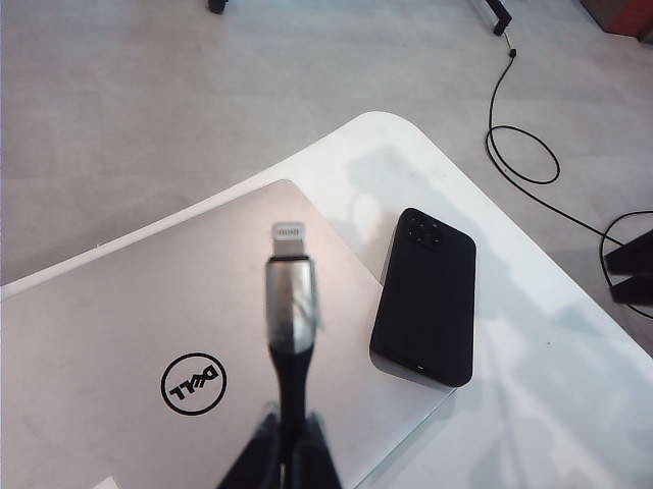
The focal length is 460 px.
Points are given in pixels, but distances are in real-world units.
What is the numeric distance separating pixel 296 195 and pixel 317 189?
0.139 feet

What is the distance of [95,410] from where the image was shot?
277 millimetres

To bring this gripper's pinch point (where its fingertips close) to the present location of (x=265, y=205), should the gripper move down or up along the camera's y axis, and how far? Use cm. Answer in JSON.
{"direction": "up", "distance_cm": 7.2}

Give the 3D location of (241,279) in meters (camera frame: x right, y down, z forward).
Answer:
(-0.071, 0.026, 0.350)

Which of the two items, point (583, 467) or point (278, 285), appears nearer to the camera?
point (278, 285)

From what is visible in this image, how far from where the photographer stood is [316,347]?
33.7 centimetres

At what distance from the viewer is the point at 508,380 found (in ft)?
1.270

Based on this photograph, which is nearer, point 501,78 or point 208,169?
point 208,169

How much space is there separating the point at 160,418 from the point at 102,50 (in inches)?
58.13

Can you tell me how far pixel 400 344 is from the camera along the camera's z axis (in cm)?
34.2

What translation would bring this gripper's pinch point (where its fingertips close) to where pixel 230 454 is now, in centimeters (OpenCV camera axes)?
(-5.5, 9.0, 18.9)

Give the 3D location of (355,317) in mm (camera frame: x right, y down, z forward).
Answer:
(16, 56, 359)

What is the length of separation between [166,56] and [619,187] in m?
1.665

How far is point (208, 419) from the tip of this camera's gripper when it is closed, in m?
0.220

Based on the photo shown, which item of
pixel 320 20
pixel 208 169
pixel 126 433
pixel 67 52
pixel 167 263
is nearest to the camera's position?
pixel 126 433

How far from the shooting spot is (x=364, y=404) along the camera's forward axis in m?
0.324

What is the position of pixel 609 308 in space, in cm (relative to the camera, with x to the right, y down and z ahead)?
(80.7, 18.4, 137.0)

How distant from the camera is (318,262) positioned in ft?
1.239

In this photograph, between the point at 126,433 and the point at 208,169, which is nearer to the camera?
the point at 126,433

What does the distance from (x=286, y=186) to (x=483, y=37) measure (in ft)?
6.703

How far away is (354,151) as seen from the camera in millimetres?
489

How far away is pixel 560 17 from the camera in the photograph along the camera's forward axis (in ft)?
7.989

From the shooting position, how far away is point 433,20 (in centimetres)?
207.3

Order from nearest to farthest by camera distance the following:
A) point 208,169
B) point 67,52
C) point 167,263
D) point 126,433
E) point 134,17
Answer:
1. point 126,433
2. point 167,263
3. point 208,169
4. point 67,52
5. point 134,17

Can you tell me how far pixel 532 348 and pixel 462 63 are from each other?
1783mm

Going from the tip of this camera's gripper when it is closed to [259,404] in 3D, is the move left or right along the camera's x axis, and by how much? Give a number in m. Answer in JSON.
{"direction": "left", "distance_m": 0.040}

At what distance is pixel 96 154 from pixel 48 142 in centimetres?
11.9
